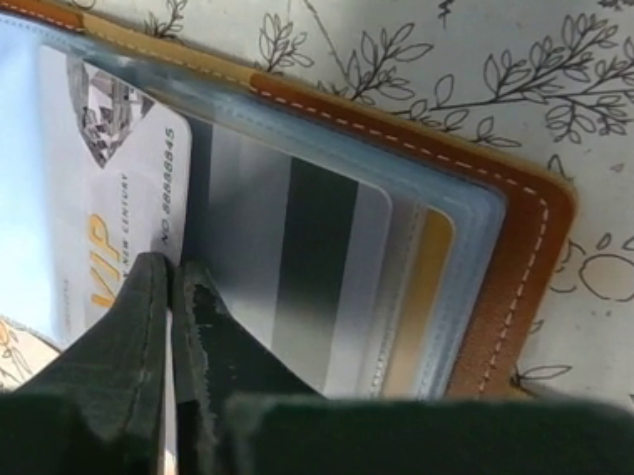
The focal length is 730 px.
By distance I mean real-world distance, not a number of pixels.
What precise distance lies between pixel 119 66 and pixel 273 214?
0.148ft

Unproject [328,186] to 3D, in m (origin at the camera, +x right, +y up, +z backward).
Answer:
(0.002, 0.009, -0.126)

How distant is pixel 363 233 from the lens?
127 mm

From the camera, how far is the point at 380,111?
126mm

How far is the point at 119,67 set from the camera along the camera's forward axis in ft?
0.467

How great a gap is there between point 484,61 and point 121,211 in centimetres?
8.2

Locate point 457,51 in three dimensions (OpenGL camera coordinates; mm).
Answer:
(21, 29, -115)

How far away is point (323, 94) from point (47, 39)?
65 millimetres

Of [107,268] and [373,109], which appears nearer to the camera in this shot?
[373,109]

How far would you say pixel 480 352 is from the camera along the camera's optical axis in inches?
5.16

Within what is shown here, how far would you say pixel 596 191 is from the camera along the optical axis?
11.5 centimetres

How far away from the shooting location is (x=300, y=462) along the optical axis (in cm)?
3.3

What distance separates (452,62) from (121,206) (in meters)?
0.077

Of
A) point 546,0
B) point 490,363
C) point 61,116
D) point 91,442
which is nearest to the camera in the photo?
point 91,442

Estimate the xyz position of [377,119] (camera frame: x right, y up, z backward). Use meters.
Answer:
(0.010, 0.020, -0.126)

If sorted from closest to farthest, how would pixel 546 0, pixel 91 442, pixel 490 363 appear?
1. pixel 91 442
2. pixel 546 0
3. pixel 490 363

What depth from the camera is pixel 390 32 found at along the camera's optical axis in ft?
0.387

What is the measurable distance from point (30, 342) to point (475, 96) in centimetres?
16.0

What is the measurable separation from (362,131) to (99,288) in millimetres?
81

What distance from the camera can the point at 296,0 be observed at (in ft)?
0.403

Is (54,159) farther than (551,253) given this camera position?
Yes

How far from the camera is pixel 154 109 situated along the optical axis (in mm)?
137
